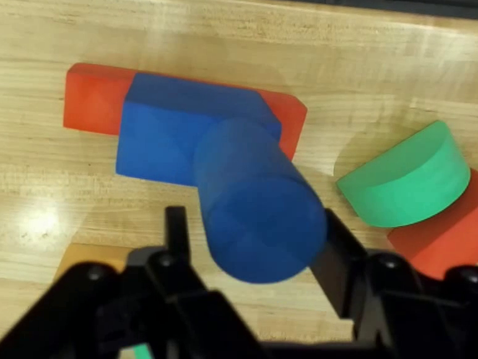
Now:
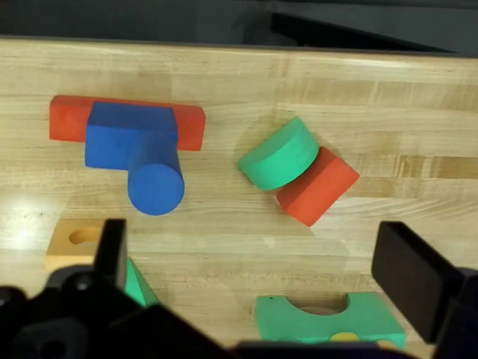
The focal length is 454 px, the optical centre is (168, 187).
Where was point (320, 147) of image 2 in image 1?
[471, 170]
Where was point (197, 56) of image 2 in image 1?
[298, 15]
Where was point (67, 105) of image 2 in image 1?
[94, 78]
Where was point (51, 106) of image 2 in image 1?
[69, 78]
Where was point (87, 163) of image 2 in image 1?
[118, 168]
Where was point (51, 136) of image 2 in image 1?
[67, 124]
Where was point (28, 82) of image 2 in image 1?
[38, 40]
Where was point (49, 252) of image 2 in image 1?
hidden
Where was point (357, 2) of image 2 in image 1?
[435, 1]
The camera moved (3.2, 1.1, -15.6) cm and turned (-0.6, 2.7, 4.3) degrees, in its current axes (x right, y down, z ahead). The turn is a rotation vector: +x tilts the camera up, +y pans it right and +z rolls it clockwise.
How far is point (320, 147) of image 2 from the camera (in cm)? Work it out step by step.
In image 1: (471, 170)
Lens distortion: small
Corrected for the turn = (471, 170) rotated by (0.6, -2.7, -4.3) degrees = (439, 145)
Parallax in x = 439 - 320 = 119 px
Pixels from centre = 439 - 168 = 271 px
Depth = (focal length × move right - pixels from centre × move ahead) / parallax = (454 × 3.2 - 271 × (-15.6)) / 119 = (1452.8 - (-4227.6)) / 119 = 5680.4 / 119 = 47.7 cm
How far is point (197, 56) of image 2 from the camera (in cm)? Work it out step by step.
In image 1: (298, 15)
Lens distortion: small
Corrected for the turn = (298, 15) rotated by (0.6, -2.7, -4.3) degrees = (262, 3)
Parallax in x = 262 - 197 = 65 px
Pixels from centre = 262 - 168 = 94 px
Depth = (focal length × move right - pixels from centre × move ahead) / parallax = (454 × 3.2 - 94 × (-15.6)) / 65 = (1452.8 - (-1466.4)) / 65 = 2919.2 / 65 = 44.9 cm
